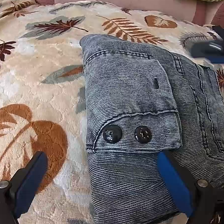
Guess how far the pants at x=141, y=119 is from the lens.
approximately 11.8 cm
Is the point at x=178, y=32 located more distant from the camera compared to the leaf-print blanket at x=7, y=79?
yes
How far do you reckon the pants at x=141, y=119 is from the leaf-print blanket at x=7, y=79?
approximately 19.5 cm
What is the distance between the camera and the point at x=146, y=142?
approximately 11.0 cm
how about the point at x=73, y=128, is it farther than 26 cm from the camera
no
